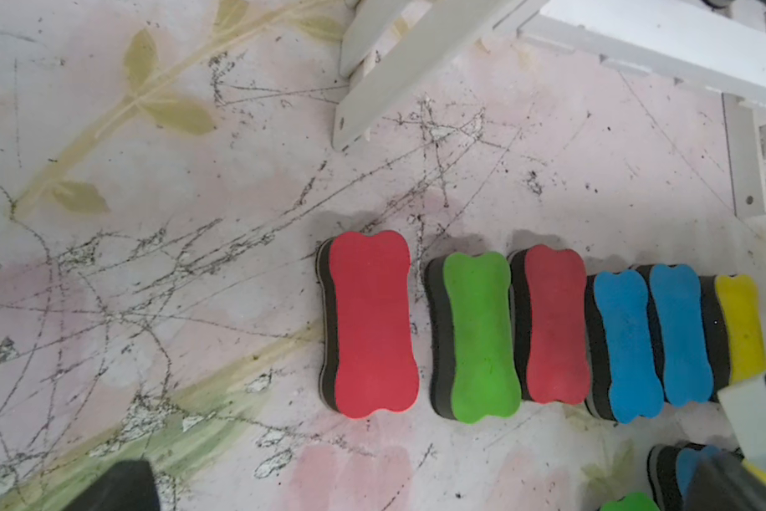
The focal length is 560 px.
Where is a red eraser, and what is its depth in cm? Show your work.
Position in the image: (363, 266)
Opposite edges: (326, 326), (410, 323)
Apparent size = sqrt((410 - 326)**2 + (326 - 323)**2) = 84 px
Real size ~ 3.6 cm
Distance = focal length * real size / apparent size = 560 * 3.6 / 84 = 24.0 cm
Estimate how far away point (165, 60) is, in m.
0.244
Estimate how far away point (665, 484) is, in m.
0.296
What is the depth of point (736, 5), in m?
0.206
